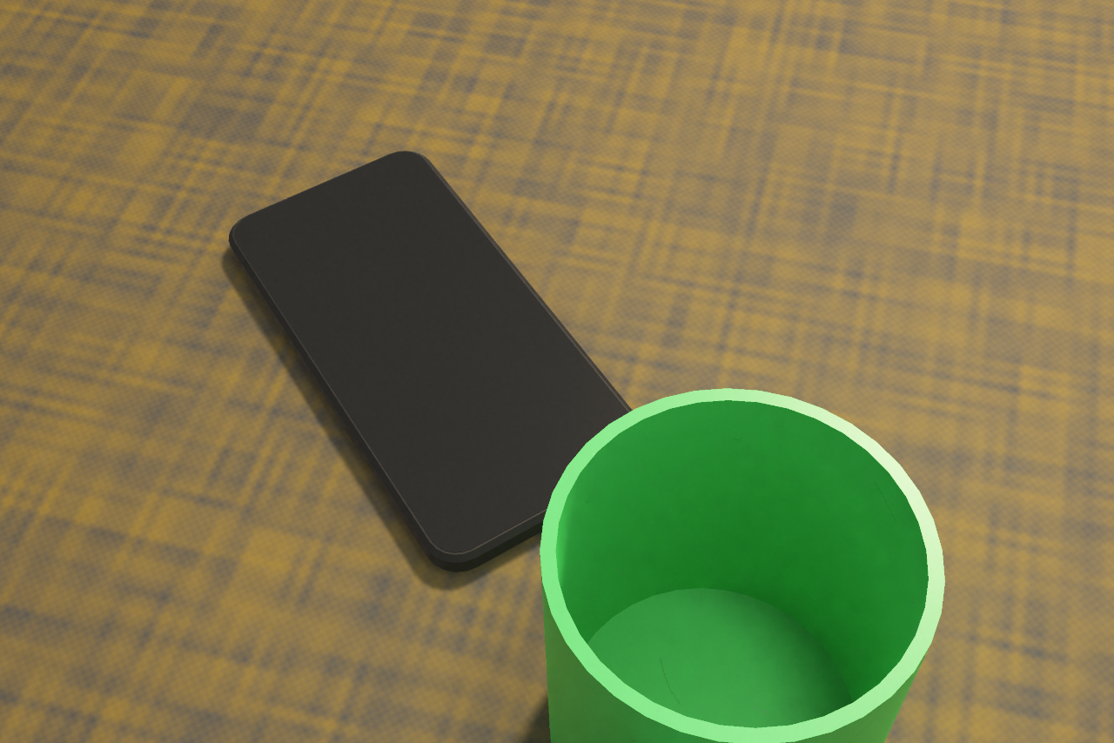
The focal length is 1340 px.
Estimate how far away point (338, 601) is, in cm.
34.5
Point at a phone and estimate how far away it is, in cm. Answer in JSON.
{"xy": [428, 351], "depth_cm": 38.3}
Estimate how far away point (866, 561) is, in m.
0.289
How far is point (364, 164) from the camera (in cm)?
42.9
